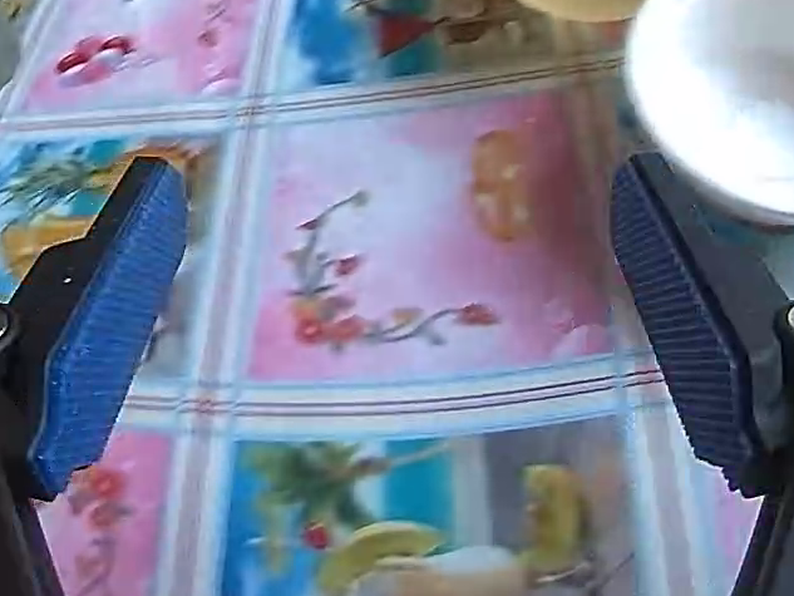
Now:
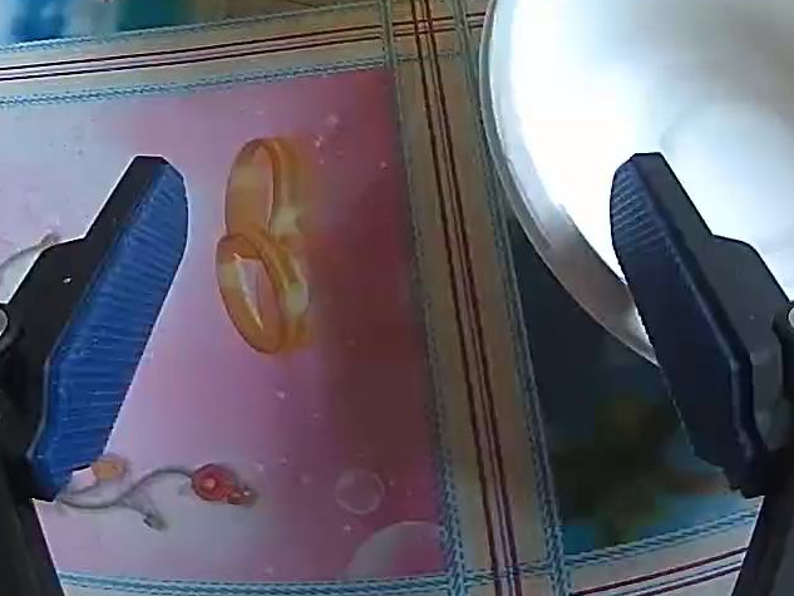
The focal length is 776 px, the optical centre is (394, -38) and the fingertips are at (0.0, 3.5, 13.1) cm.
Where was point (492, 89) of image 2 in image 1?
[626, 100]
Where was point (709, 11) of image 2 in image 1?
[753, 50]
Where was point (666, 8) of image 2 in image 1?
[726, 49]
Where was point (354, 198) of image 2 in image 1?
[548, 160]
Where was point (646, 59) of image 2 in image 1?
[715, 78]
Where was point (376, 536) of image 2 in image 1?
[570, 334]
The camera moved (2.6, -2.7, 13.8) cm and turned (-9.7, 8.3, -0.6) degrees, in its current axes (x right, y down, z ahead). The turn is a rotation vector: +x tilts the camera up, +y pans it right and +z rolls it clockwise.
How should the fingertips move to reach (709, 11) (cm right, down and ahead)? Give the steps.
Same point in image 1: (753, 50)
Lens distortion: too large to triangulate
Estimated depth: about 17.5 cm
Right of the camera: about 7.6 cm
Down from the camera: about 1.2 cm
Offset = (right, down, depth) - fingertips = (7.6, 1.2, 17.5) - (0.0, 3.5, 13.1) = (7.6, -2.3, 4.4) cm
Would the fingertips close on that exact spot? no
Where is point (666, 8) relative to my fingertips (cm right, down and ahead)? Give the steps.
Same point in image 1: (726, 49)
Lens distortion: too large to triangulate
Estimated depth: about 17.3 cm
Right of the camera: about 6.4 cm
Down from the camera: about 1.1 cm
Offset = (right, down, depth) - fingertips = (6.4, 1.1, 17.3) - (0.0, 3.5, 13.1) = (6.4, -2.4, 4.2) cm
Would the fingertips close on that exact spot? no
